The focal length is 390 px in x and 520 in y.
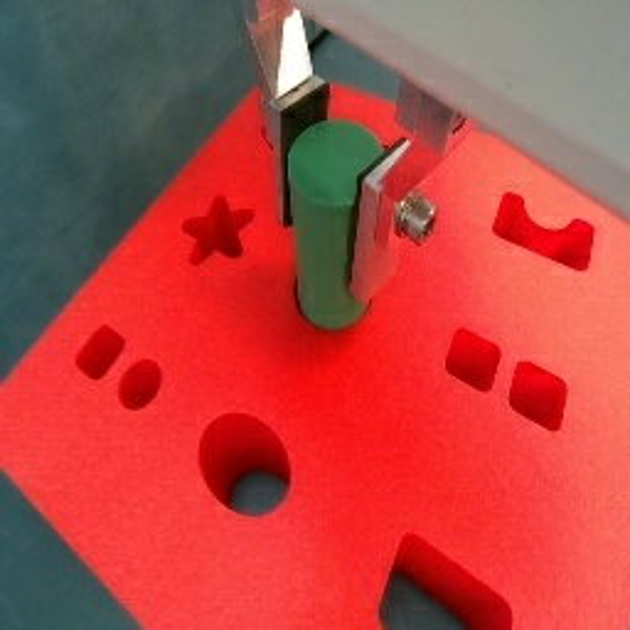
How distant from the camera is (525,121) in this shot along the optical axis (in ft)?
0.202

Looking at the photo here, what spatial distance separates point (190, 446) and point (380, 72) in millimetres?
300

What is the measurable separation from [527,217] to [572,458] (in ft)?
0.301

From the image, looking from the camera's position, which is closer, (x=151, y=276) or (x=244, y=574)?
(x=244, y=574)

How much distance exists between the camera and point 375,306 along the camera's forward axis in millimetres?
168

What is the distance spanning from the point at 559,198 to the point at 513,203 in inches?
0.83

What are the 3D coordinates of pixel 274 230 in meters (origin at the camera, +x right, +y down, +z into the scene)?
(-0.017, -0.033, 0.193)

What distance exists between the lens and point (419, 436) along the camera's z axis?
5.54 inches

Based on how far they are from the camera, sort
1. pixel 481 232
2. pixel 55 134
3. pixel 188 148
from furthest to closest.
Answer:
pixel 188 148 → pixel 55 134 → pixel 481 232

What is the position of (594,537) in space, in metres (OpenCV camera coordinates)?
(0.091, 0.053, 0.122)

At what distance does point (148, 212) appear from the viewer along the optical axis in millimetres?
207

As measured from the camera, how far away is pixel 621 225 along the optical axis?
0.583 ft

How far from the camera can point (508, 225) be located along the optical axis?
199mm

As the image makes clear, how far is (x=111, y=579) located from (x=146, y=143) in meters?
0.212

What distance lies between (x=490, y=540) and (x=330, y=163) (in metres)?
0.105

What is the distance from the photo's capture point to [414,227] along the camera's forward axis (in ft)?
0.347

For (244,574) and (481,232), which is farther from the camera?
(481,232)

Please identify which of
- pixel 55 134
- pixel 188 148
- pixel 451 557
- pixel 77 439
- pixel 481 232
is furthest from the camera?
pixel 188 148

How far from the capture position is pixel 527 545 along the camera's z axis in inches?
4.81

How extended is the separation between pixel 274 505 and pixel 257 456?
0.065 feet

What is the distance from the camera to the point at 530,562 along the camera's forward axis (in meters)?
0.120

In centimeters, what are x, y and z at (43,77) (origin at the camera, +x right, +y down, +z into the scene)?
(-15.9, -10.9, 23.0)
